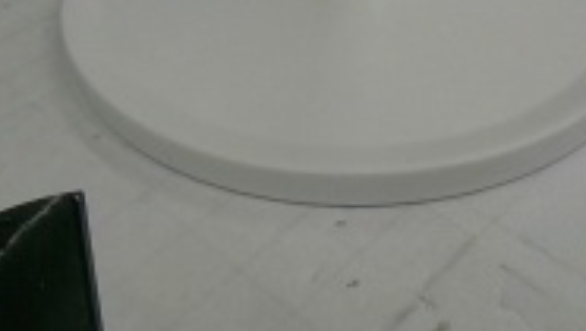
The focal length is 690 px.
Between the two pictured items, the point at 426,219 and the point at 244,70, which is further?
the point at 244,70

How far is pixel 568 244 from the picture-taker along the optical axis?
0.169m

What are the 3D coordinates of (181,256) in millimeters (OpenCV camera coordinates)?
(-28, 23, 175)

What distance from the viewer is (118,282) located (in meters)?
0.171

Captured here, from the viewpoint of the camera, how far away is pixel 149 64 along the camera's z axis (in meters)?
0.216

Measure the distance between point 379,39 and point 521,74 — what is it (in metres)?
0.045

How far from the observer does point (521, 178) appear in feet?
0.609

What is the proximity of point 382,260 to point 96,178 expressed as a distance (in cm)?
8.5

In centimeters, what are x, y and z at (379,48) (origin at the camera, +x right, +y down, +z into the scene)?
(2.7, -3.6, 21.4)

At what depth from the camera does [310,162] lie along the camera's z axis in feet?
0.590

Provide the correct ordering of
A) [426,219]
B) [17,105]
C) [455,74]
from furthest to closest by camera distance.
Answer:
[17,105] > [455,74] > [426,219]

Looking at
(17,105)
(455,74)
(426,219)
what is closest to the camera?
(426,219)

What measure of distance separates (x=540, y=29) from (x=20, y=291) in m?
0.186

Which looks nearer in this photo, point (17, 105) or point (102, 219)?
point (102, 219)

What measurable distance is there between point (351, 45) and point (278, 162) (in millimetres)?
55

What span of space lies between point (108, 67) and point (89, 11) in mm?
34

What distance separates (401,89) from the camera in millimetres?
198

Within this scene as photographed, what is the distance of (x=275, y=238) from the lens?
177mm

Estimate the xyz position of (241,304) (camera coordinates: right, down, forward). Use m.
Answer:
(-0.012, 0.033, 0.164)

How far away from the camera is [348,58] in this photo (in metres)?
0.212

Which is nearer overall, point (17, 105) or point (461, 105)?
point (461, 105)

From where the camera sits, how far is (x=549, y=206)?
178 mm
